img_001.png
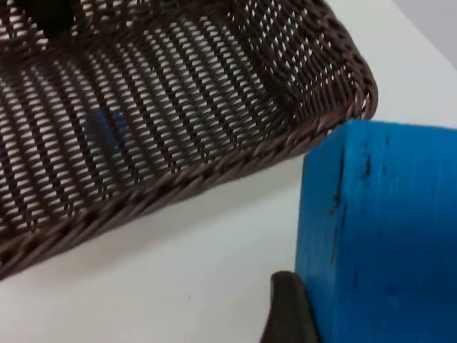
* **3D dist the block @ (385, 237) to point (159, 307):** 0.308 m
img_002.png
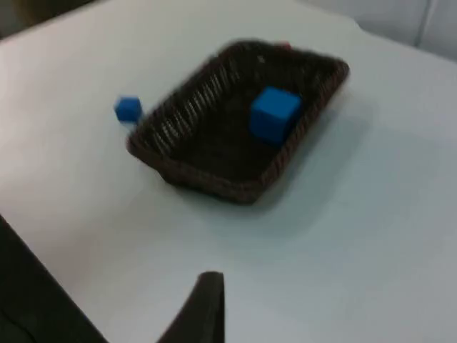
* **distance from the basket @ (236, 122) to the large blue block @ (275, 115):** 0.091 m
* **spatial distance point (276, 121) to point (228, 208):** 0.125 m
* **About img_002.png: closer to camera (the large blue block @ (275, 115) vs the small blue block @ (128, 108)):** The large blue block
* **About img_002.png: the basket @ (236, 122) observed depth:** 0.614 m
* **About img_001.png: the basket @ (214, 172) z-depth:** 0.255 m
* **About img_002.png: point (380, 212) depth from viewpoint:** 0.496 m
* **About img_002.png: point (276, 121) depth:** 0.540 m
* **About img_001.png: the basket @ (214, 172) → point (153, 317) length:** 0.168 m
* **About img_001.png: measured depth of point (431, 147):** 0.089 m
